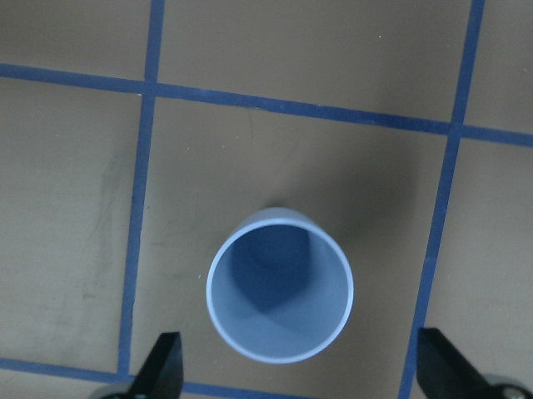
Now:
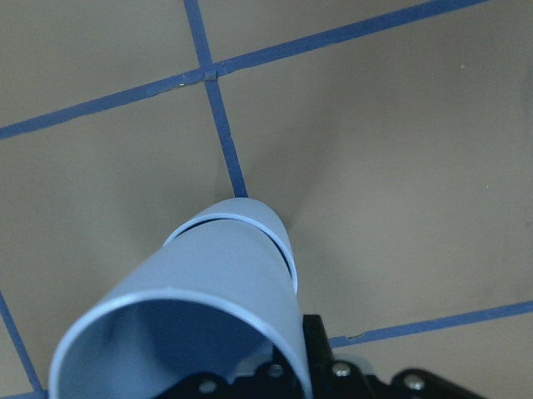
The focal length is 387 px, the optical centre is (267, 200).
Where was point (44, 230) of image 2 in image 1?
out of view
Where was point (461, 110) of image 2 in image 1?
[48, 173]
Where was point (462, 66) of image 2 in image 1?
[58, 135]
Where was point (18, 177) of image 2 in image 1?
out of view
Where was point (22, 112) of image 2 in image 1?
out of view
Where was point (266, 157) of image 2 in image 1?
out of view
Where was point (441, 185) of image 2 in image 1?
[17, 232]
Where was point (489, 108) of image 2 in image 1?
[72, 180]
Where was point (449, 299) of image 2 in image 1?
[3, 340]
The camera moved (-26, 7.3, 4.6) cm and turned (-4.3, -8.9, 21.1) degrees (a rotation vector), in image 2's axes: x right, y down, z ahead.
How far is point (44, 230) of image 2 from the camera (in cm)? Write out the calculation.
In image 1: out of view, so can't triangulate
Depth by eye ≈ 32.4 cm
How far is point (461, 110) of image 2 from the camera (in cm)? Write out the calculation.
In image 1: (48, 173)
Lens distortion: small
Without the rotation = (48, 173) rotated by (4.3, 8.9, -21.1) degrees = (120, 212)
Disparity in x = 120 − 461 = -341 px
Pixels from centre = 120 − 267 = -147 px
Depth = (focal length × move right − pixels from centre × move ahead) / disparity = (387 × (-26) − (-147) × 4.6) / (-341) = (-10062 − (-676.2)) / (-341) = -9385.8 / (-341) = 27.5 cm
